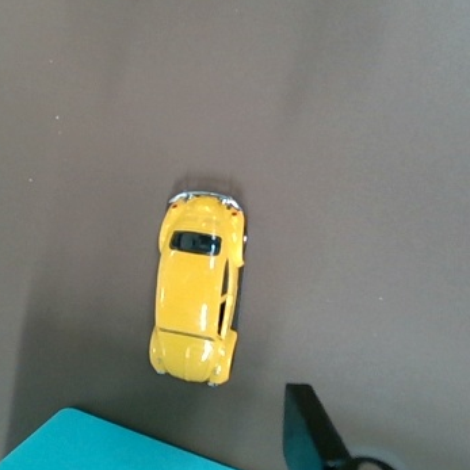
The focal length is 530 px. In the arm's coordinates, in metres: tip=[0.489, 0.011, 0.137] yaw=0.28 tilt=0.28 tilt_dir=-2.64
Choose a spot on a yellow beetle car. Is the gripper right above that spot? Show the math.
Yellow beetle car: at (202, 289)
Where the gripper would land: (204, 284)
Gap right in the picture ≈ -0.001 m
Gap up in the picture ≈ -0.002 m
Picture right, in the arm's axes = (cos(yaw), sin(yaw)) = (cos(0.28), sin(0.28)) = (0.961, 0.276)
Picture up, in the arm's axes = (-sin(yaw), cos(yaw)) = (-0.276, 0.961)
Move = gap right * picture right + gap up * picture up = -0.001 * (0.961, 0.276) + (-0.002) * (-0.276, 0.961) = (0.000, -0.002) m
Target = tip + move = (0.489, 0.011) + (0.000, -0.002) = (0.489, 0.009) m
Length of the move = sqrt(0.000^2 + (-0.002)^2) = 0.002 m
Lined up (within 0.02 m)? 0.002 < 0.02, so yes
